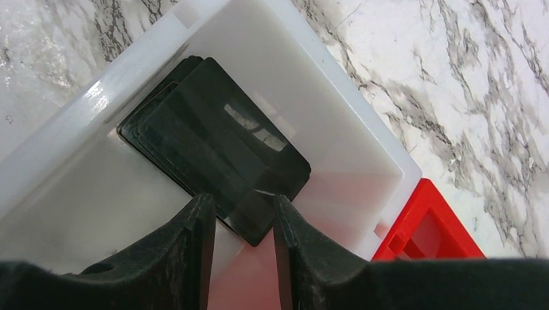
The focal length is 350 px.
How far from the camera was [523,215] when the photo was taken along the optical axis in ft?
1.122

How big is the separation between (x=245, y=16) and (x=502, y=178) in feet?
0.996

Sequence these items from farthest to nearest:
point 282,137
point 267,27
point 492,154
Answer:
point 492,154 > point 282,137 > point 267,27

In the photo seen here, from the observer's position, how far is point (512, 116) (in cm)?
33.5

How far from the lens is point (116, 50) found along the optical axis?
16.9 centimetres

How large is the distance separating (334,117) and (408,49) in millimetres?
156

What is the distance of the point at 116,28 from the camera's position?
0.169 metres

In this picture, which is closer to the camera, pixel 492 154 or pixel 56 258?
pixel 56 258

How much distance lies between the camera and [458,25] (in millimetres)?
299

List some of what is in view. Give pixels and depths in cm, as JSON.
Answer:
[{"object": "white bin", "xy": [154, 52], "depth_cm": 10.3}]

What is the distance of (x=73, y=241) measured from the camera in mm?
157

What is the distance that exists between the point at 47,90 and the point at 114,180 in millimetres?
52

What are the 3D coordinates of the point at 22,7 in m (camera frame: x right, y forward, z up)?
(-0.115, 0.150, 0.067)

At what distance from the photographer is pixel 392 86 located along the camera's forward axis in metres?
0.260

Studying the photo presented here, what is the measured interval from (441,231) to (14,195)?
0.563 feet

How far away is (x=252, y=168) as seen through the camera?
0.187 m

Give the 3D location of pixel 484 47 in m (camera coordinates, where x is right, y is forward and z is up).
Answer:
(0.187, 0.316, 0.096)

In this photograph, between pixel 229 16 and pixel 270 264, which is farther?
pixel 270 264
